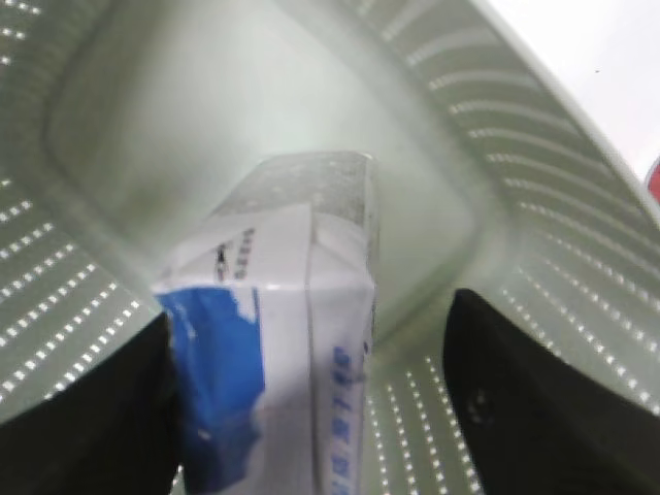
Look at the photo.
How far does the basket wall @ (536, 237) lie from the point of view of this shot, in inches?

9.7 inches, roughly.

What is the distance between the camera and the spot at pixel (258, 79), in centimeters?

22.9 centimeters or so.

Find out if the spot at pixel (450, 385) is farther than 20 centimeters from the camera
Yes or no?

no

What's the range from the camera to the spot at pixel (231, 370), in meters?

It's roughly 0.083 meters from the lens.

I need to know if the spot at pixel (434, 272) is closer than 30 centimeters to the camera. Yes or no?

yes

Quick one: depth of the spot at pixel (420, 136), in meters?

0.238 meters, roughly.

